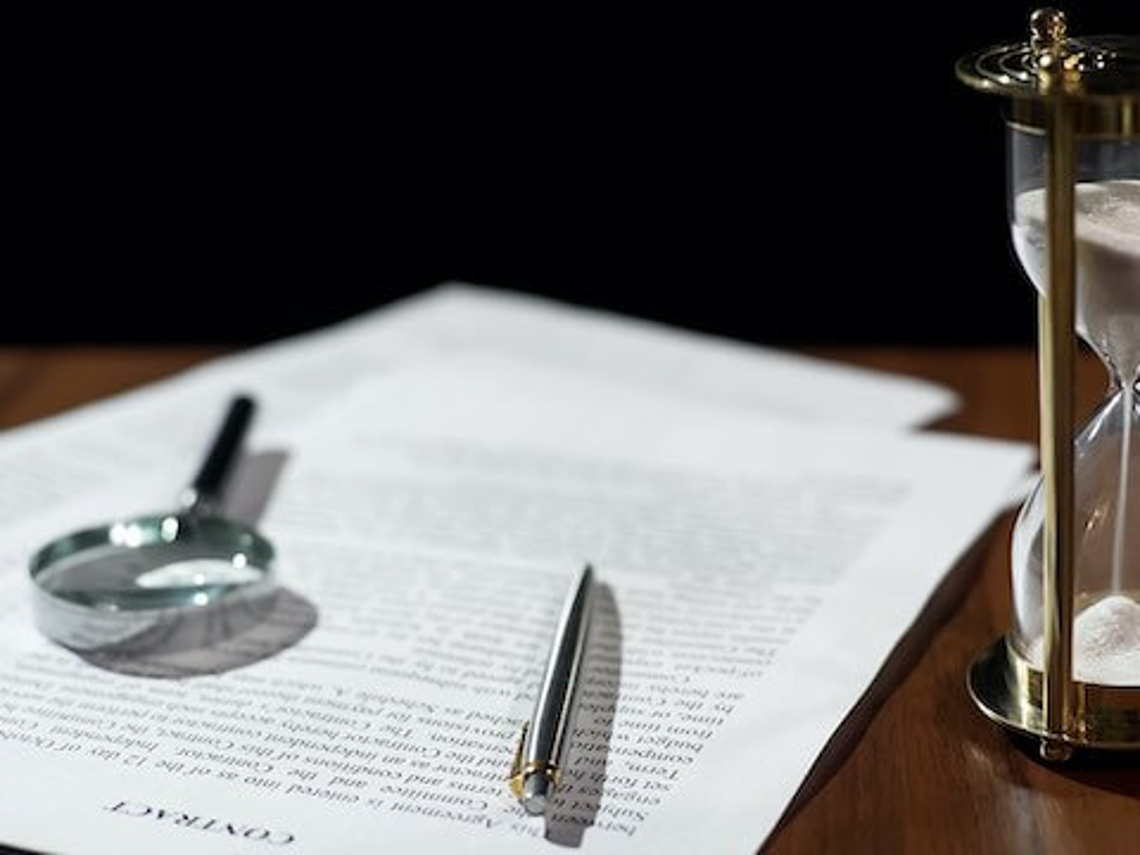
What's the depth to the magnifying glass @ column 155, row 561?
Approximately 87.5 cm.

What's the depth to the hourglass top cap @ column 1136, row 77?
Approximately 72.0 cm.

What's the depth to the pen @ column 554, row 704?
Approximately 76.6 cm.

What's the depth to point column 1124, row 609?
Approximately 76.7 cm.

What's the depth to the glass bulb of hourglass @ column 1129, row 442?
Approximately 76.5 cm.

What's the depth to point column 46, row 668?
Approximately 82.0 cm.

